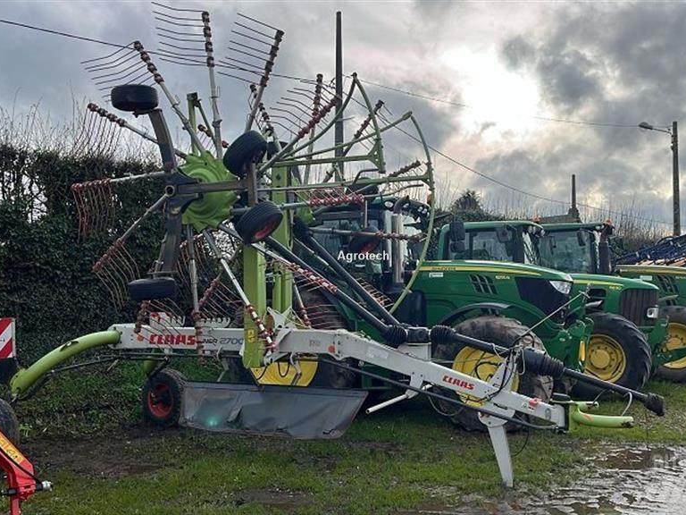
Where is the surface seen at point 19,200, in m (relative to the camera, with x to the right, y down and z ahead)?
(-3.74, -0.66, 9.20)

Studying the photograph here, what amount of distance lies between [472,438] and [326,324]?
1719 millimetres

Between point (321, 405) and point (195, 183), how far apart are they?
2034 mm

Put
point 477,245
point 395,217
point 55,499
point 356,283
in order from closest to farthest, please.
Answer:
point 55,499, point 356,283, point 395,217, point 477,245

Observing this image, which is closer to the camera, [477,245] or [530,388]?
[530,388]

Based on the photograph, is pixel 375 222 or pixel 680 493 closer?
pixel 680 493

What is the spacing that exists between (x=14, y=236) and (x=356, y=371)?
5101 millimetres

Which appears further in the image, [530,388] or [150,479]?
[530,388]

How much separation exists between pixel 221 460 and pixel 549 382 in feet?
9.76

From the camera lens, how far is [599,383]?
574 cm

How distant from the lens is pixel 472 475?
19.3ft

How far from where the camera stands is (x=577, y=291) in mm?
9268

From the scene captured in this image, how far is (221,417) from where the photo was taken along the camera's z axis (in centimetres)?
669

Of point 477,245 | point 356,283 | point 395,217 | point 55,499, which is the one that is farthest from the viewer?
point 477,245

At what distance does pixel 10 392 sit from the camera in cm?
731

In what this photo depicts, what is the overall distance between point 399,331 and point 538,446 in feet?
5.97

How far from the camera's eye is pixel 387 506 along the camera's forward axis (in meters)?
5.22

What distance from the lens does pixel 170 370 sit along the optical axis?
25.8 feet

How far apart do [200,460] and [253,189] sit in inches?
92.4

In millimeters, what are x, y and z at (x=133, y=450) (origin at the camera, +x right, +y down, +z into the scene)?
(-1804, 1659, 6828)

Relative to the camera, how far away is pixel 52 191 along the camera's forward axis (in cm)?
956

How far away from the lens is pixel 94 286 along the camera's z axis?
9803mm

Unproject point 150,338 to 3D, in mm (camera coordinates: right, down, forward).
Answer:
(-1630, 685, 6709)
